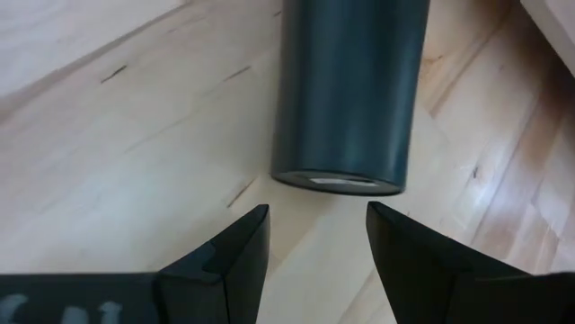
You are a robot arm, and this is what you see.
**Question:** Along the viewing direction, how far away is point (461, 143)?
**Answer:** 8.6 in.

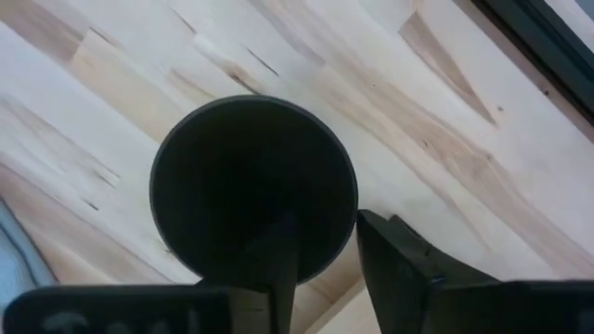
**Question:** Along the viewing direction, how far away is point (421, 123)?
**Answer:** 9.1 in.

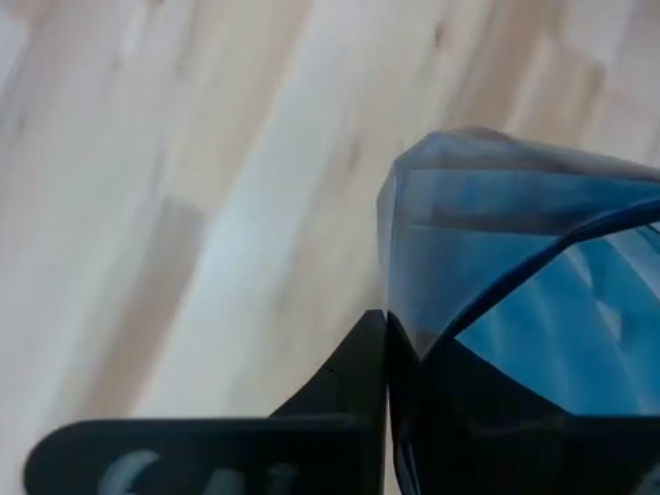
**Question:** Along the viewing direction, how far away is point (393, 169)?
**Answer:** 10.2 in.

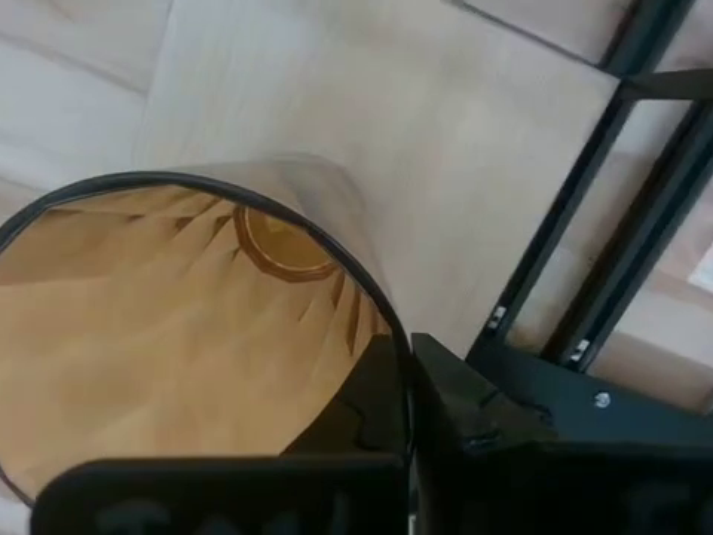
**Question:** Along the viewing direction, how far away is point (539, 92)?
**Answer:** 8.5 in.

